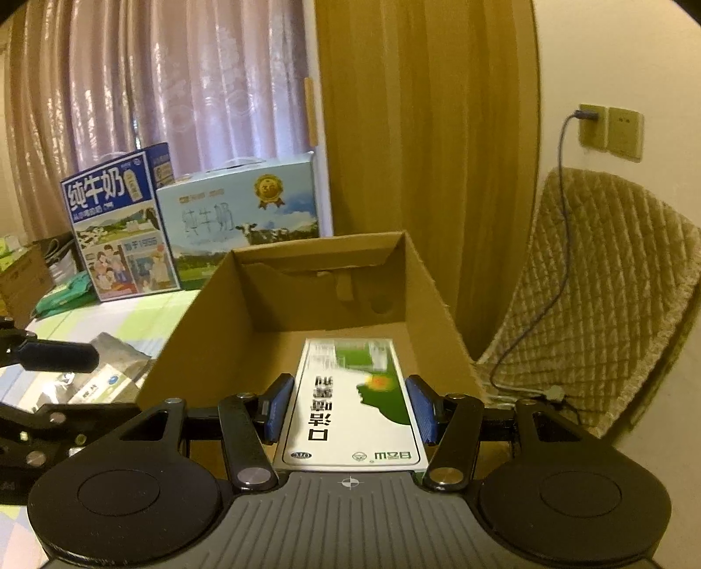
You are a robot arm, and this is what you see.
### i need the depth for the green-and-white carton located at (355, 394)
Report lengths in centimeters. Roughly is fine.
The camera is 12 centimeters from the green-and-white carton located at (355, 394).

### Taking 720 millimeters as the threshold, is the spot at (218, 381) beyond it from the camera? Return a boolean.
False

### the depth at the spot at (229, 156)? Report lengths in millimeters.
About 1284 millimeters from the camera.

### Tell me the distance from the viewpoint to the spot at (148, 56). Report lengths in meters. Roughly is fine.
The spot at (148, 56) sits about 0.95 meters away.

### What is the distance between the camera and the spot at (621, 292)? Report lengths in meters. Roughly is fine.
The camera is 0.40 meters from the spot at (621, 292).

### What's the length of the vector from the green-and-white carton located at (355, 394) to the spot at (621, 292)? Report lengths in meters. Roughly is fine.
Looks like 0.52 meters.

